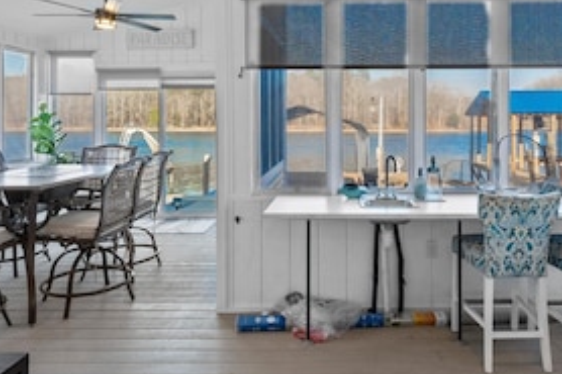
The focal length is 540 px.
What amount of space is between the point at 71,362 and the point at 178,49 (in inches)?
174

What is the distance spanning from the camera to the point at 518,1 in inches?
137

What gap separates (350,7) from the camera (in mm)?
3584

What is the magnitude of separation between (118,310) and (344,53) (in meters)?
2.36

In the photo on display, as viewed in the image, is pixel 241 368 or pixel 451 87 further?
pixel 451 87

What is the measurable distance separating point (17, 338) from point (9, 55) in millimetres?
4335

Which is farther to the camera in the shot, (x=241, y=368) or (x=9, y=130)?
(x=9, y=130)

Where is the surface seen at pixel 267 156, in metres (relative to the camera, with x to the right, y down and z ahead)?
(-0.07, -0.23, 3.83)

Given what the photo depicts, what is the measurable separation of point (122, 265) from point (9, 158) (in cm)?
323

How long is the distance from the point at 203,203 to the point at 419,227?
4272mm

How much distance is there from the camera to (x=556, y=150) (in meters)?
3.71

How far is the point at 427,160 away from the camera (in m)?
3.80

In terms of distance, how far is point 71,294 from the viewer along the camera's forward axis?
4013 mm

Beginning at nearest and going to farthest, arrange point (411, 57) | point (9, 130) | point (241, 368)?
1. point (241, 368)
2. point (411, 57)
3. point (9, 130)

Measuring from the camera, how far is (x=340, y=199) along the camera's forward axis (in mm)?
3688

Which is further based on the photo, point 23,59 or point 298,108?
point 23,59

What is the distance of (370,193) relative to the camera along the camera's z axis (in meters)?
3.73

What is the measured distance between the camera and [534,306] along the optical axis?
311 cm

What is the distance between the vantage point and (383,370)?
294cm

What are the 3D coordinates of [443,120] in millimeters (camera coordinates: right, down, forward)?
(1189, -488, 3760)

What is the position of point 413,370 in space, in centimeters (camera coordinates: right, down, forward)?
(72, 95, 292)

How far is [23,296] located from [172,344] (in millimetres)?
1626

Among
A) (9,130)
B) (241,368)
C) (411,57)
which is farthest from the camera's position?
(9,130)
